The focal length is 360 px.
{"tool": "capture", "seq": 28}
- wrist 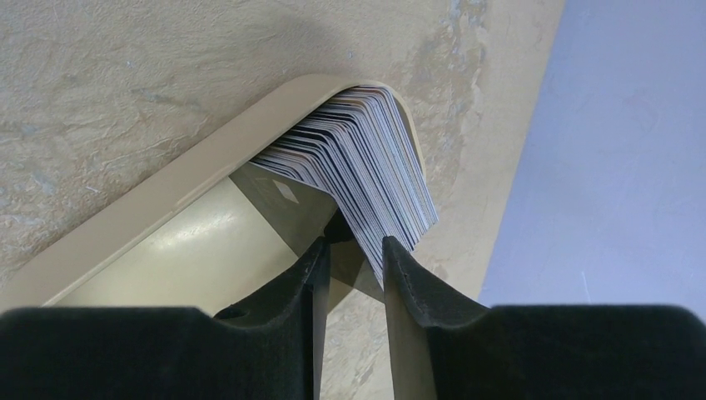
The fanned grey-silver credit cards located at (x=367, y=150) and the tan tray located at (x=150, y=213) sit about 0.082 m from each other.
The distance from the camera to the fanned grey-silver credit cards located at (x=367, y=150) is 0.142 m.
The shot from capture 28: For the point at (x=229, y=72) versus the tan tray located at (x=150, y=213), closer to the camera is the tan tray located at (x=150, y=213).
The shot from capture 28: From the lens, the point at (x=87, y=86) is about 0.125 m away.
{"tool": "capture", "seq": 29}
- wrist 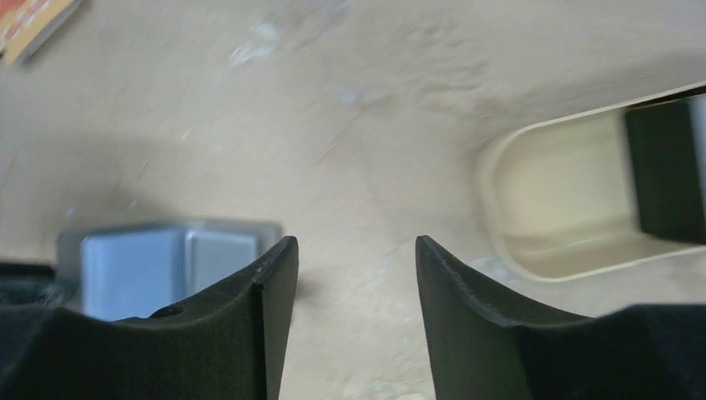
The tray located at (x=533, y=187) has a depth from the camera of 0.267 m.
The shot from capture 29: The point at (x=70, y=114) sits 0.280 m from the camera.
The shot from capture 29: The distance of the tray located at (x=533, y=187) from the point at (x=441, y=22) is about 0.137 m.
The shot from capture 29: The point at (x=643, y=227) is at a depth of 0.258 m.
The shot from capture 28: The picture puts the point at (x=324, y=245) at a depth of 0.129 m.
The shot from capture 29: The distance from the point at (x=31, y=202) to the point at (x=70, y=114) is 0.081 m.
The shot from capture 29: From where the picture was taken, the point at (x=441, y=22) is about 0.256 m away.
